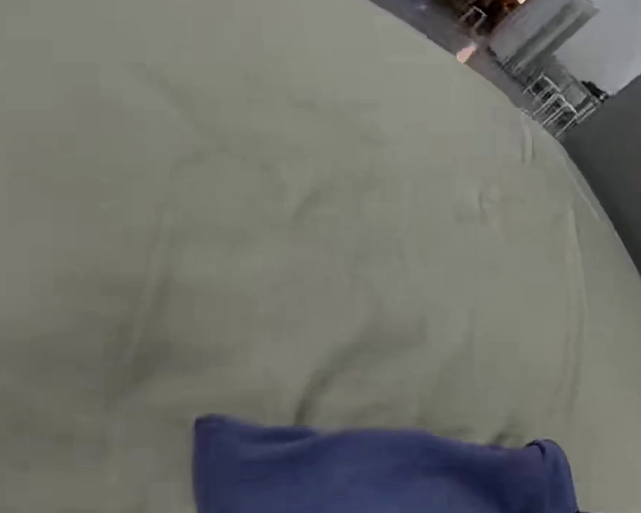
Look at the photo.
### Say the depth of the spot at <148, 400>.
~194 mm

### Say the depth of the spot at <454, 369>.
~317 mm

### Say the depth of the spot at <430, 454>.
~229 mm

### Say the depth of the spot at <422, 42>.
~1050 mm

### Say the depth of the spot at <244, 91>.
~421 mm

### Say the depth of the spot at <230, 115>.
~383 mm

